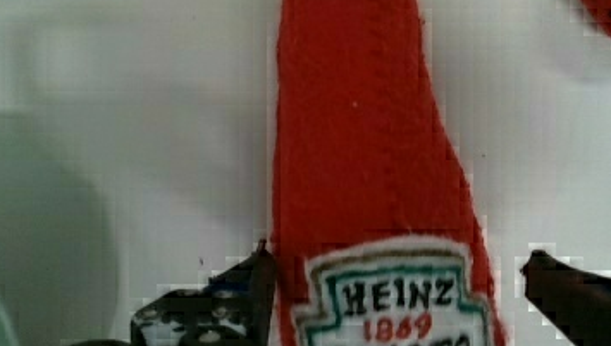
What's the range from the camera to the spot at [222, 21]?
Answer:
roughly 7.4 in
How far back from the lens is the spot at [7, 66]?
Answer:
roughly 7.3 in
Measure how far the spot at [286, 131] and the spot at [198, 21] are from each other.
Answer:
roughly 2.4 in
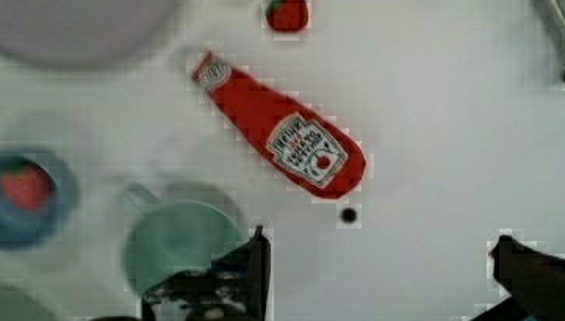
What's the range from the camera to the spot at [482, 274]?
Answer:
roughly 19.4 in
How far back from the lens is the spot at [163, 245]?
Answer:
roughly 19.7 in
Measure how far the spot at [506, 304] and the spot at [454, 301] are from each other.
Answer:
roughly 2.2 in
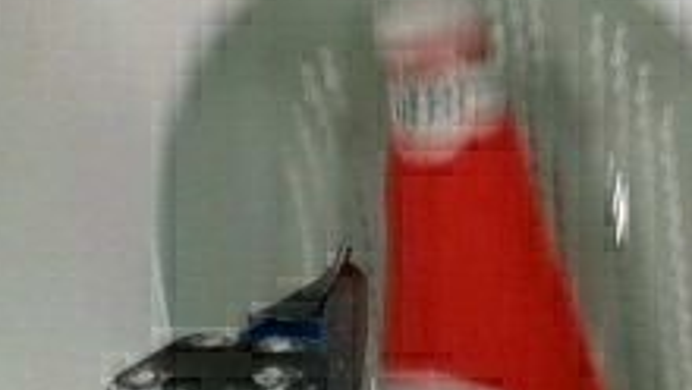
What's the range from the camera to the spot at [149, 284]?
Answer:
roughly 12.6 in
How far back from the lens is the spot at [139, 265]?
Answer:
roughly 12.6 in
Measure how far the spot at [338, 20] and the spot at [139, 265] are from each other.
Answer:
roughly 4.0 in
